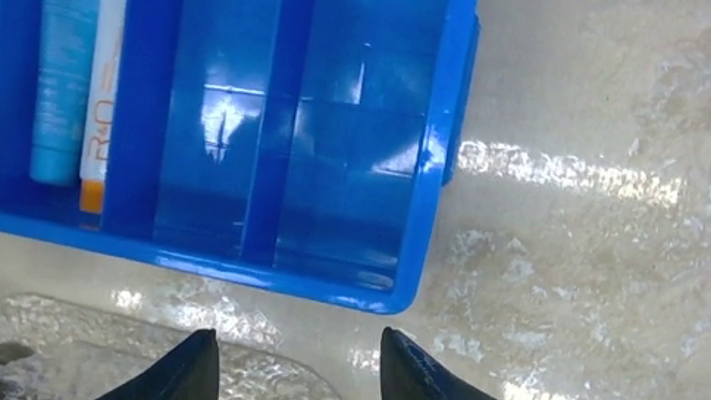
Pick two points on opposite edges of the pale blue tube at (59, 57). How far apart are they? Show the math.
Actual span ≈ 3.0 cm
Edges: (40, 56), (91, 59)
Span in the image = √((91 - 40)² + (59 - 56)²) = 51 px
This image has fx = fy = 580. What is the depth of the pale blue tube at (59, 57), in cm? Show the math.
Depth = focal length × actual span / span in the image = 580 × 3.0 / 51 = 34.1 cm
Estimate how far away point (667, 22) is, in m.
0.29
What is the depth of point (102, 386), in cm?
32.8
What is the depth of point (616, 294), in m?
0.31
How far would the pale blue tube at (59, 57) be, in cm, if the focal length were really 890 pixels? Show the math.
Depth = focal length × actual span / span in the image = 890 × 3.0 / 51 = 52.4 cm
